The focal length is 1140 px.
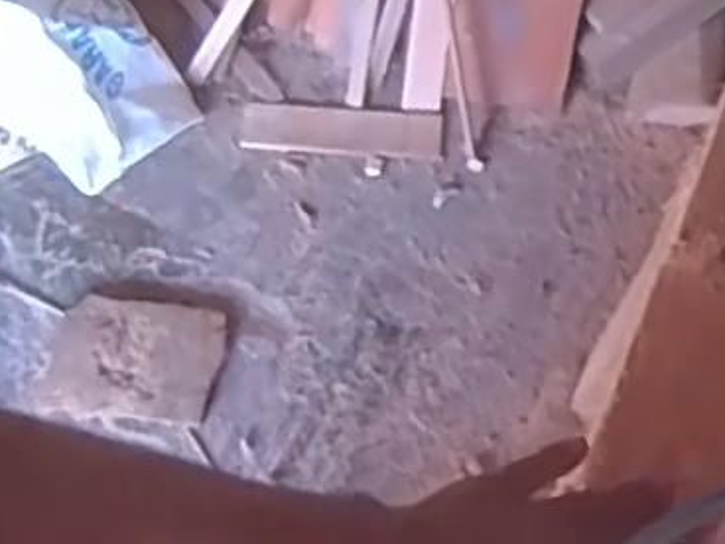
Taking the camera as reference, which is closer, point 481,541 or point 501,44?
point 481,541

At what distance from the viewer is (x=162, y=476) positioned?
1.379ft

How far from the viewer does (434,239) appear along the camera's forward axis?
1694mm

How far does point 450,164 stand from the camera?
1.739 meters

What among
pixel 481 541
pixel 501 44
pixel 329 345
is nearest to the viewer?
pixel 481 541

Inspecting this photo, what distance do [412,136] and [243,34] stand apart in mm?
323

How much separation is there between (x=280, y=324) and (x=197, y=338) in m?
0.127

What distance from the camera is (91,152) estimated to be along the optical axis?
5.209 feet

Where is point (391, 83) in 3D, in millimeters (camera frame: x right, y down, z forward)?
(44, -295, 1788)

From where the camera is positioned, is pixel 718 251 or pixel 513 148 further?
pixel 513 148

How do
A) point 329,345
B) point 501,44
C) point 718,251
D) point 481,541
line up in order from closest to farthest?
point 481,541
point 718,251
point 329,345
point 501,44

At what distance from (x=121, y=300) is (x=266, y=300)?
0.673ft

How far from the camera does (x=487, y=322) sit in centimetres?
161.7

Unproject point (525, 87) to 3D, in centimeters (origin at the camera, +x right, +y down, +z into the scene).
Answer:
(24.8, -28.3, 176.8)

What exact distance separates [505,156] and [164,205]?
52.8 cm

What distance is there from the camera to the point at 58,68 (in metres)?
1.587

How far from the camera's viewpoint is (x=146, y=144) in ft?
5.395

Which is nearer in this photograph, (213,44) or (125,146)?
(125,146)

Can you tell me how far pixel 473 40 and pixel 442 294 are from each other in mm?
410

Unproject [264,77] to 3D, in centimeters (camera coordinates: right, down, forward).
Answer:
(-15.5, -30.9, 180.4)

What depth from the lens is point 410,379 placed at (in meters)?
1.579

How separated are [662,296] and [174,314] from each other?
0.837 metres

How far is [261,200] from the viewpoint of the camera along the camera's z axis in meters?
1.704
